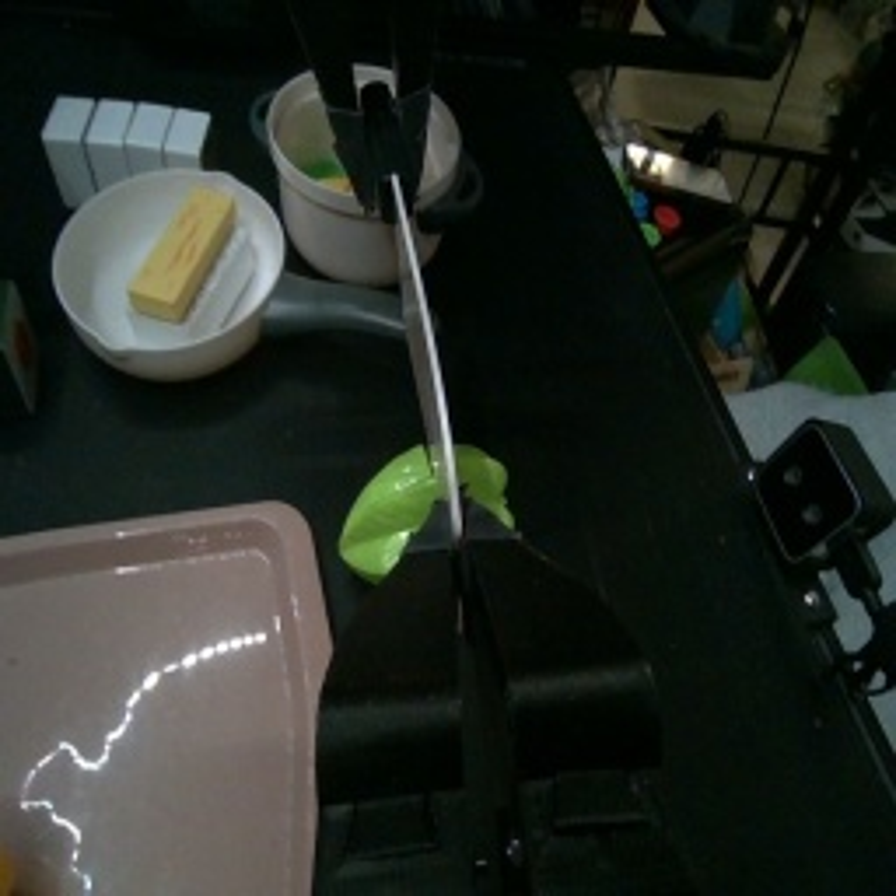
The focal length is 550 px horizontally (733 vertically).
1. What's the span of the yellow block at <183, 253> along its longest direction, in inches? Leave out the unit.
2.9
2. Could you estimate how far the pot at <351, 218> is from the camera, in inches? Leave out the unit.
12.0
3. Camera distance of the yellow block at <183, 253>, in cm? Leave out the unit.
28.7
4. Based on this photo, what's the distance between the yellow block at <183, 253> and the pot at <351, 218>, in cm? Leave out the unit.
8.9
